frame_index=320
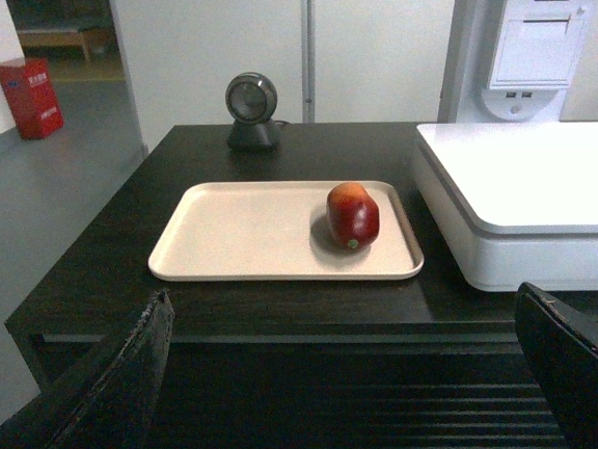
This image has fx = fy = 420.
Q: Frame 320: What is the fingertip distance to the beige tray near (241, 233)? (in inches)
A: 16.9 in.
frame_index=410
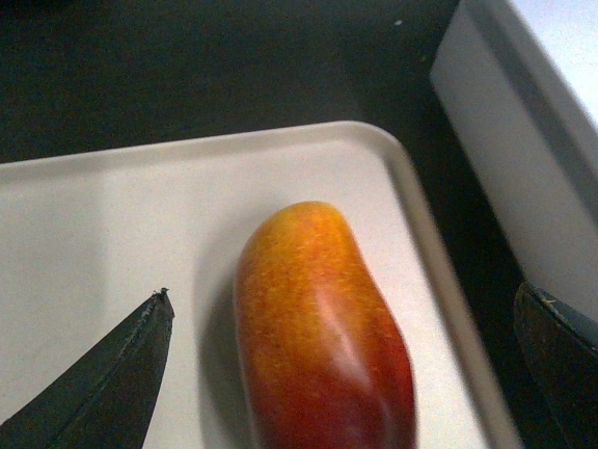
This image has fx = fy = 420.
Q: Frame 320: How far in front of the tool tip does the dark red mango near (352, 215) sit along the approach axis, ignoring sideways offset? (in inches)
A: 12.6 in.
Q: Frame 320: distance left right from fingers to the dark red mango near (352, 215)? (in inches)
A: 1.8 in to the right.
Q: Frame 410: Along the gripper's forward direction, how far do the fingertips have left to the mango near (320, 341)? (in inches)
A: 0.7 in.
